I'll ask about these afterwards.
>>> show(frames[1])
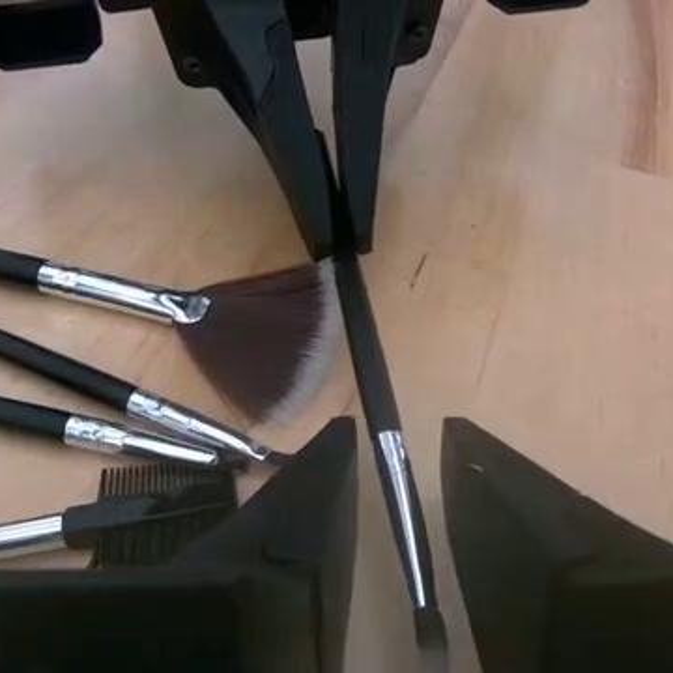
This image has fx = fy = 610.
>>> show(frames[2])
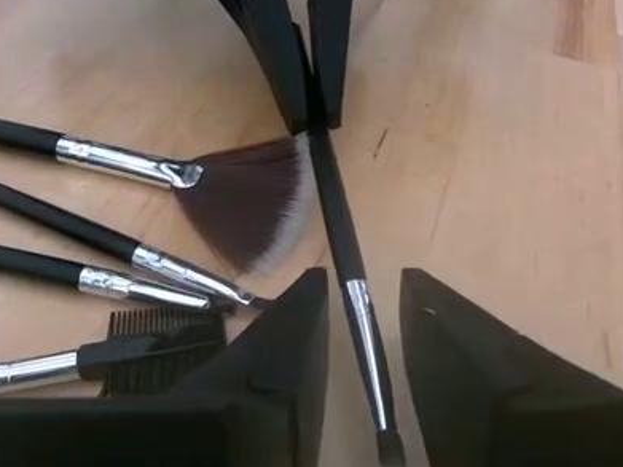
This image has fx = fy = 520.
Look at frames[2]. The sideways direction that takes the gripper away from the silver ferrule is right.
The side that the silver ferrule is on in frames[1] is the left.
